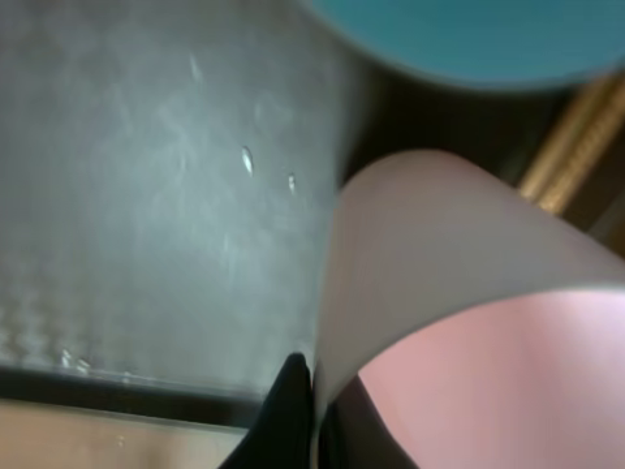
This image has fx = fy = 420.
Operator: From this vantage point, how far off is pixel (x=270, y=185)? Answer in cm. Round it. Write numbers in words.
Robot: fifteen centimetres
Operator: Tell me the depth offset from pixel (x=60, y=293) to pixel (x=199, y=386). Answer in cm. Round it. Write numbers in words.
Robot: four centimetres
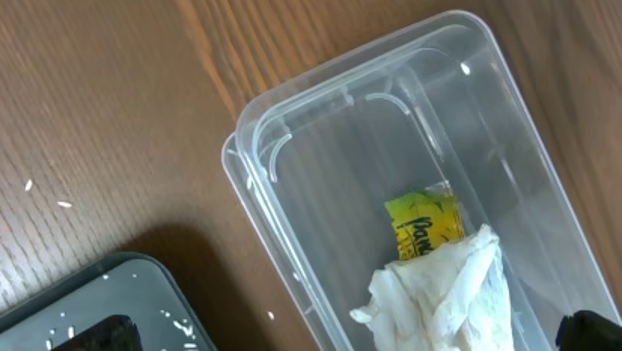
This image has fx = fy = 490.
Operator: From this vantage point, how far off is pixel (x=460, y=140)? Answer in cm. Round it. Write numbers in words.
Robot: thirty-four centimetres
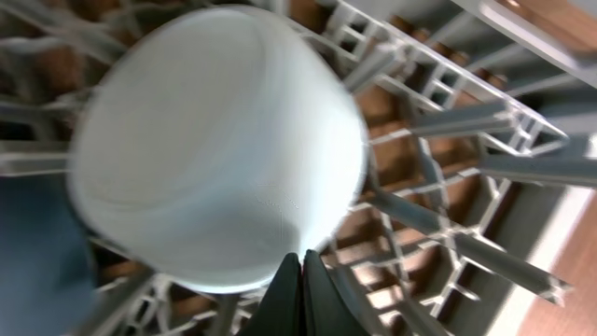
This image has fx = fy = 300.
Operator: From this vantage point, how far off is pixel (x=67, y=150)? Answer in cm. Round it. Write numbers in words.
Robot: fourteen centimetres
